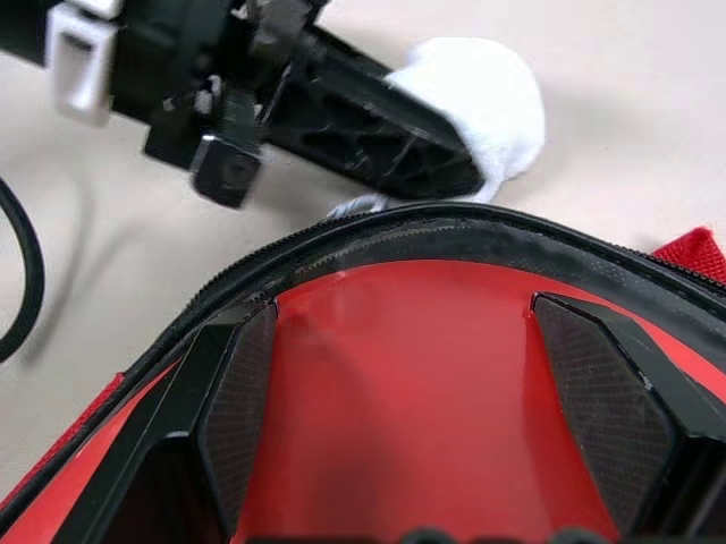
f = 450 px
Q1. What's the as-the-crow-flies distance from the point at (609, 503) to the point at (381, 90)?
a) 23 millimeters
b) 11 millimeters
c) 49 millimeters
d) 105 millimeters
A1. d)

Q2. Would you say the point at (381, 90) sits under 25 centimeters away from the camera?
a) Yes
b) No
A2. a)

